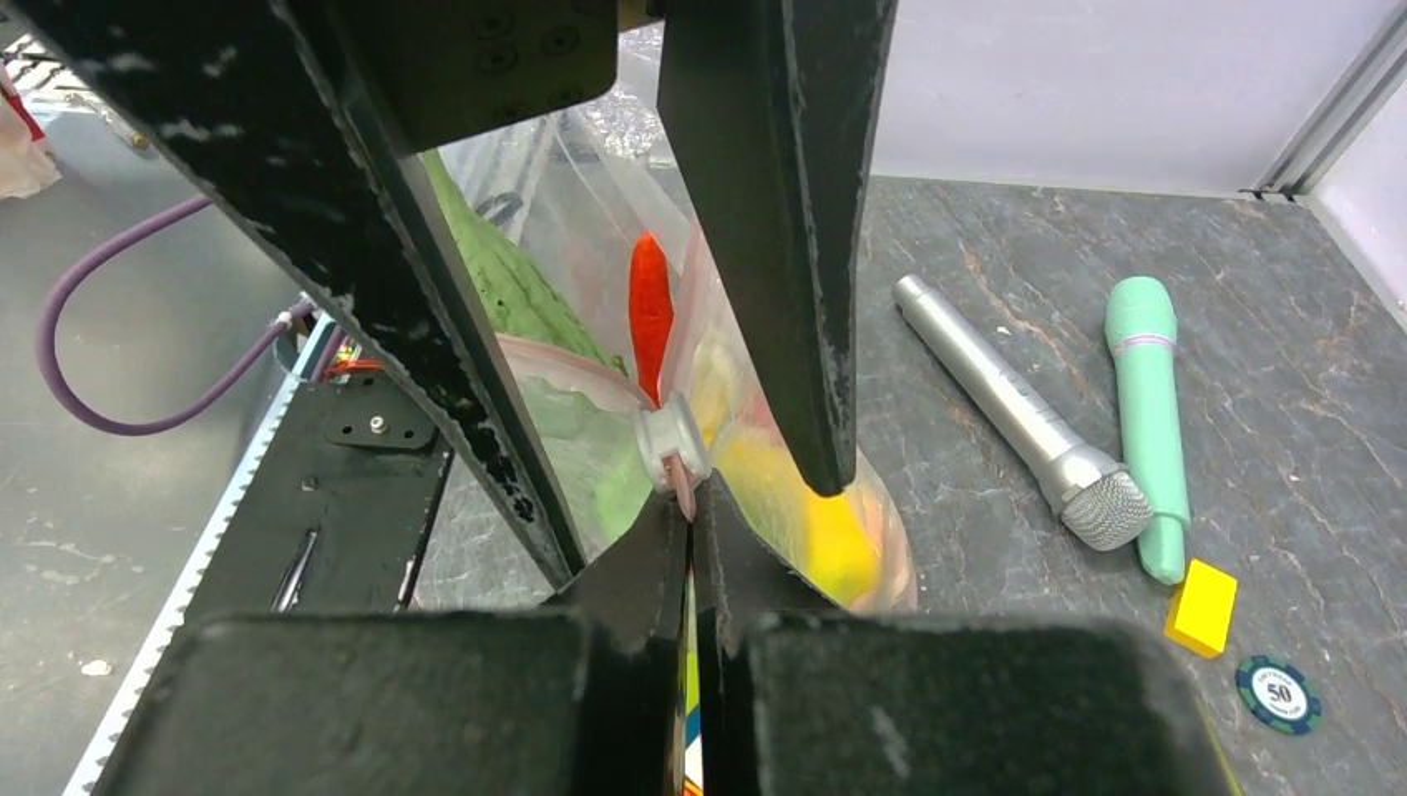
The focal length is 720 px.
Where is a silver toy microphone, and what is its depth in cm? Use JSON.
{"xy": [1097, 498], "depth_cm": 40.4}
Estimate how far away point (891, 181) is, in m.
0.651
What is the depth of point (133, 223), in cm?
58.0
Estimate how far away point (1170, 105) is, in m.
0.661
